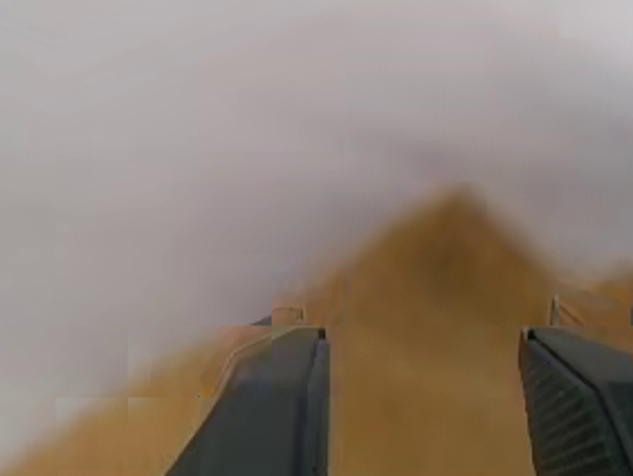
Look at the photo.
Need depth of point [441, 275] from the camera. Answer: 179 millimetres.
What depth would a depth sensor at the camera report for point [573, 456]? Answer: 76 millimetres.
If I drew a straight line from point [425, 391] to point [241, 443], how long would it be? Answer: 74 millimetres.
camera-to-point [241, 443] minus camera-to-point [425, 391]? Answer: -70 millimetres.
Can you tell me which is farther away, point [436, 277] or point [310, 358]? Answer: Point [436, 277].
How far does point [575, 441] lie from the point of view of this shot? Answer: 76 millimetres.
